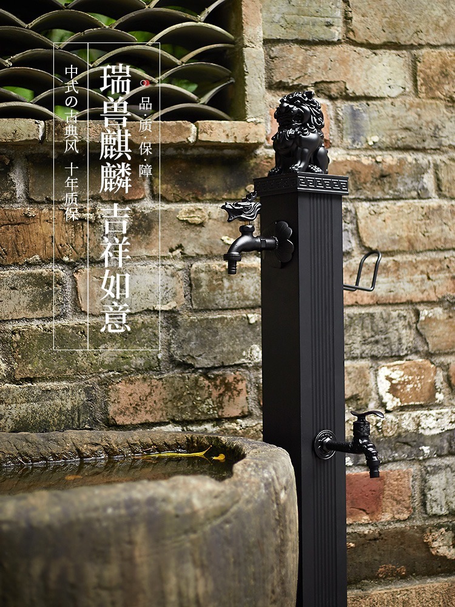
A string stretched from the dragon head faucet handle near <243, 208> to the decorative band on column near <301, 184> would measure 0.09 meters.
The camera sees the ornamental lion statue at a depth of 1.52 meters.
By my estimate, the dragon head faucet handle near <243, 208> is 1.53 meters from the camera.
The decorative band on column is at a depth of 1.50 meters.
